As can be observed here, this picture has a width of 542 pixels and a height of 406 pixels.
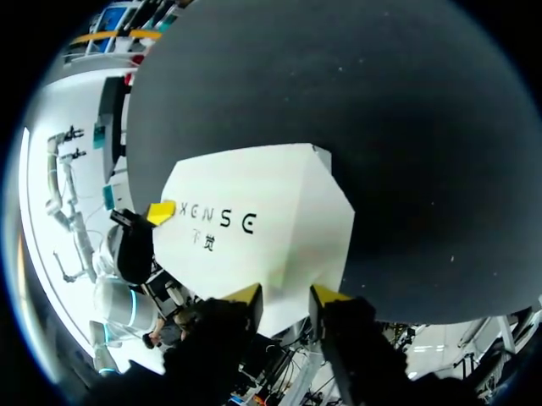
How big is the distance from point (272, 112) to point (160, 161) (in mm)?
290

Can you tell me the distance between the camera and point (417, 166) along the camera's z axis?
11.3 centimetres

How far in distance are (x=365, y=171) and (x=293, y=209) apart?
75 millimetres

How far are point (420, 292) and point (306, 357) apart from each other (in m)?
1.027

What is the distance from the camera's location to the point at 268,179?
0.424 feet

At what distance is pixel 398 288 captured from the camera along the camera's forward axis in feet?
0.488

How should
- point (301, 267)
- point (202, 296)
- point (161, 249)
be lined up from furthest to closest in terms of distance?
point (161, 249)
point (202, 296)
point (301, 267)

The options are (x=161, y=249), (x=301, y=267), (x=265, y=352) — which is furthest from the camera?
(x=265, y=352)

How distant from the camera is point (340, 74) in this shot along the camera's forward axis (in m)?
0.117

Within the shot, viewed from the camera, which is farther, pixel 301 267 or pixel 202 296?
pixel 202 296

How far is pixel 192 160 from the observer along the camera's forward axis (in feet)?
0.643

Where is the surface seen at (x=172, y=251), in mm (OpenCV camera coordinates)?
(-134, 43, 182)

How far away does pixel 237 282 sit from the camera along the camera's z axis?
12.8 centimetres

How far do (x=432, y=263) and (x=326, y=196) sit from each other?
0.131 metres

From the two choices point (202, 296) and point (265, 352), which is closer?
point (202, 296)

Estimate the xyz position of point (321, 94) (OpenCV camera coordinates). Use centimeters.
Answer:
(3.5, -11.3, 13.3)

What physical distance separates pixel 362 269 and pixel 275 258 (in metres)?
0.102

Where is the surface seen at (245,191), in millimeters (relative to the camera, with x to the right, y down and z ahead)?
(-30, -20, 139)

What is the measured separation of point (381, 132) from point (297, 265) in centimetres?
12.7

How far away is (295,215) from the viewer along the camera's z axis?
0.381 feet

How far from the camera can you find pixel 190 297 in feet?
8.028

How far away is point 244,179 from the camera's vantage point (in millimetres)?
141

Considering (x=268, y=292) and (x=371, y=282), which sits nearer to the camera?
(x=268, y=292)
